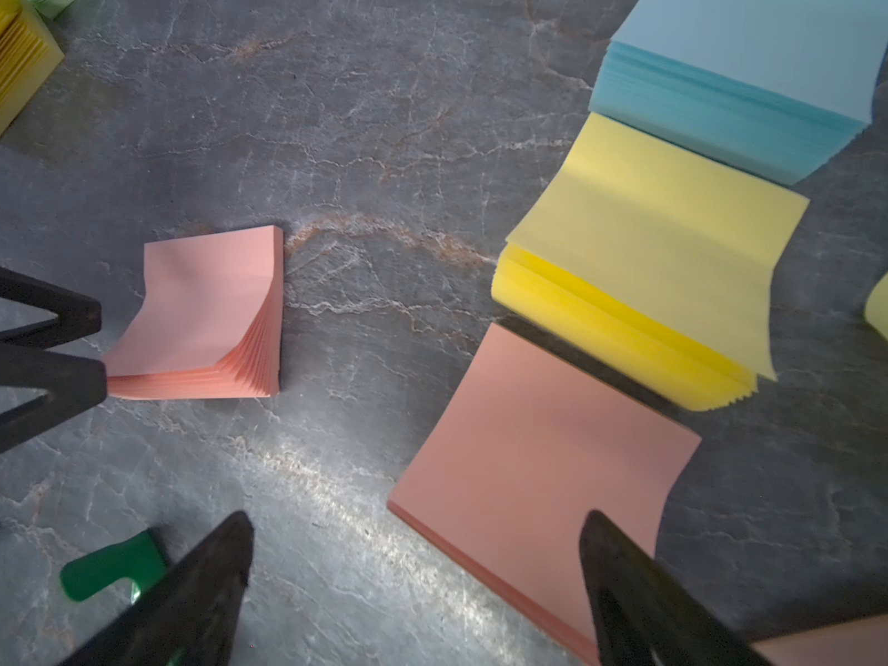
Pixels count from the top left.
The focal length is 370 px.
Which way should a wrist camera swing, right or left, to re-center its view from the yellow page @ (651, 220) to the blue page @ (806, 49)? Right.
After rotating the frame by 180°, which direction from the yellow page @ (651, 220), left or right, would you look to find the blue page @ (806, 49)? Left.
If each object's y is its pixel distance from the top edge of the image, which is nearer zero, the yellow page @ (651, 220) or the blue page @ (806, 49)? The blue page.
